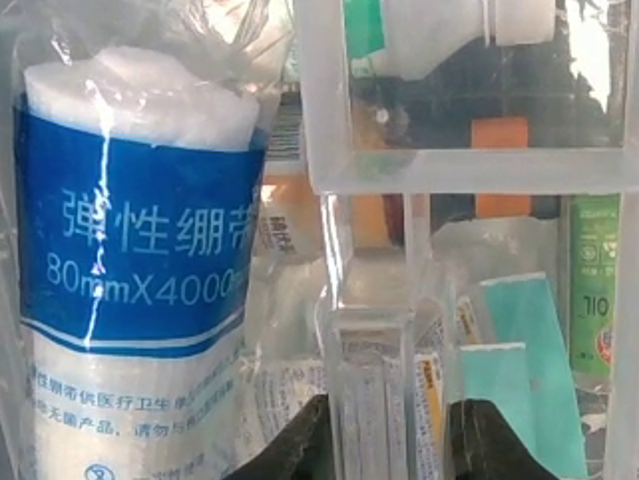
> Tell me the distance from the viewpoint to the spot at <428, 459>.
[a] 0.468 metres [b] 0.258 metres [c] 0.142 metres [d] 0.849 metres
c
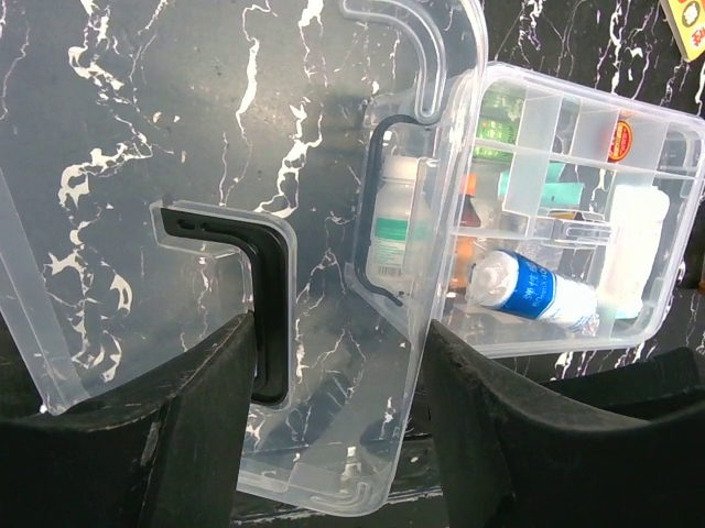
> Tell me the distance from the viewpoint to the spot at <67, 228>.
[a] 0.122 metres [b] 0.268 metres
b
